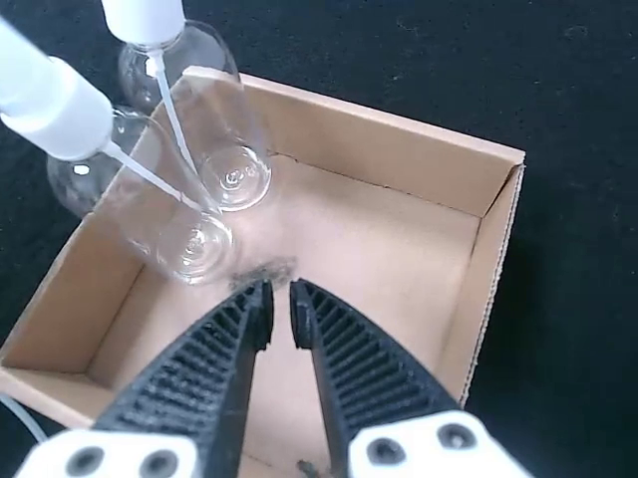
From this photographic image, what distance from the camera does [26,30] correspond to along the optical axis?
0.998 feet

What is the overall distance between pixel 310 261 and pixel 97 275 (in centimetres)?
9.4

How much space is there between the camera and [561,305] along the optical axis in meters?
0.197

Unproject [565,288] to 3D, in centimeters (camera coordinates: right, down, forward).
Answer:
(11.1, 2.4, 19.9)

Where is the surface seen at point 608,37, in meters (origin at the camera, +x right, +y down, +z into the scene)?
(0.160, -0.107, 0.244)

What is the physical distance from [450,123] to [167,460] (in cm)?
21.0

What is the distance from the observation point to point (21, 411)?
0.204 m

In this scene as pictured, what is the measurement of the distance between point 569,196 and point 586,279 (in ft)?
0.132

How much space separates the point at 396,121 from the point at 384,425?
5.00 inches

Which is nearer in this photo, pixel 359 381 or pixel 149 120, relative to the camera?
pixel 359 381

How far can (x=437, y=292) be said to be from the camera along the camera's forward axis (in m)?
0.202

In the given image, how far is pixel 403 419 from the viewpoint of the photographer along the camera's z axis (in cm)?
8.3

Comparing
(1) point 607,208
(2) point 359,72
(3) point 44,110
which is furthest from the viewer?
(2) point 359,72

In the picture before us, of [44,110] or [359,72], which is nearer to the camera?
[44,110]

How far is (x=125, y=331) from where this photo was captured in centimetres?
21.3

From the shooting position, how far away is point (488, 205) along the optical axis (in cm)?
20.0

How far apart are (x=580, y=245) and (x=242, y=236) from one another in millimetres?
157

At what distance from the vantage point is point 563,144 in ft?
0.734

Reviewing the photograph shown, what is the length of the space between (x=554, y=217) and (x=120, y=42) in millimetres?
271

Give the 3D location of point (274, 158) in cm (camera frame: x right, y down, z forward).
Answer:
(-2.0, -4.0, 23.8)

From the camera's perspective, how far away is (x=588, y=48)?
0.243 metres

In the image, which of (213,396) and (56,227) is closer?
(213,396)

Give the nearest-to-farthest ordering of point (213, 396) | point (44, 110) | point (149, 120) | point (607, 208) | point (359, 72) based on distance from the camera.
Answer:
1. point (213, 396)
2. point (44, 110)
3. point (149, 120)
4. point (607, 208)
5. point (359, 72)
